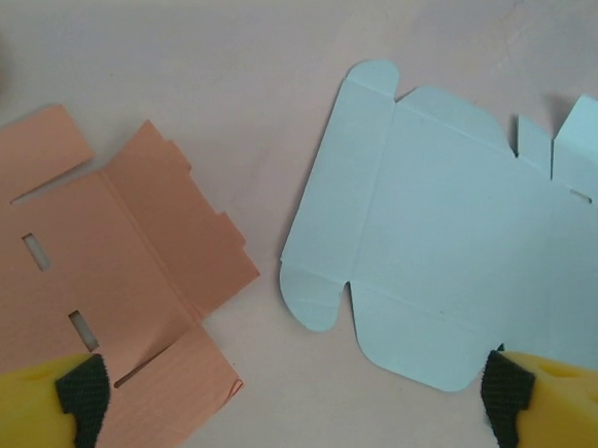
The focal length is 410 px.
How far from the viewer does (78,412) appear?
0.082 metres

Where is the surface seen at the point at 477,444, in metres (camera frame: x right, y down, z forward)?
(0.097, 0.120, 0.221)

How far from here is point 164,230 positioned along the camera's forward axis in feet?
0.669

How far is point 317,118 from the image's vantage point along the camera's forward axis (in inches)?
10.58

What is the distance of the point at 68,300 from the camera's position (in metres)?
0.185

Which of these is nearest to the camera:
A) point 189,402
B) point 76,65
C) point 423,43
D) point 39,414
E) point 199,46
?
point 39,414

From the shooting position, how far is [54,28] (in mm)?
233

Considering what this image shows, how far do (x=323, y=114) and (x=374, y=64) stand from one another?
0.227ft

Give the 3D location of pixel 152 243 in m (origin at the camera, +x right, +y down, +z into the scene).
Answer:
(-0.075, 0.010, 0.205)

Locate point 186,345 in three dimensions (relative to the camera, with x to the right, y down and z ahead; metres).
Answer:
(-0.051, 0.055, 0.183)

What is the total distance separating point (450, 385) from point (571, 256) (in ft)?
0.477

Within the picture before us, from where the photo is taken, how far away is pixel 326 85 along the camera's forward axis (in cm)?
28.1

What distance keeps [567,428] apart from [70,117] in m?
0.242

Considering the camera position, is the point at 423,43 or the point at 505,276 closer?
the point at 505,276

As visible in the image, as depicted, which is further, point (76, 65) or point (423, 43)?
point (423, 43)

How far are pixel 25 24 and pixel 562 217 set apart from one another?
1.252 feet

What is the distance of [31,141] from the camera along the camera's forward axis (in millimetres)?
205

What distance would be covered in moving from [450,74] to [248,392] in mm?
281

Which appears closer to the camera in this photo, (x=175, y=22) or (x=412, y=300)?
(x=412, y=300)

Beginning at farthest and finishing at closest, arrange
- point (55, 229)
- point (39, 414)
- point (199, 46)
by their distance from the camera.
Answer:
1. point (199, 46)
2. point (55, 229)
3. point (39, 414)

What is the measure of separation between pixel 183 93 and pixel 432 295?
7.68 inches

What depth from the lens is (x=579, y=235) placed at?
0.999 feet

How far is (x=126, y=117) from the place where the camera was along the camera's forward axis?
22.7 centimetres
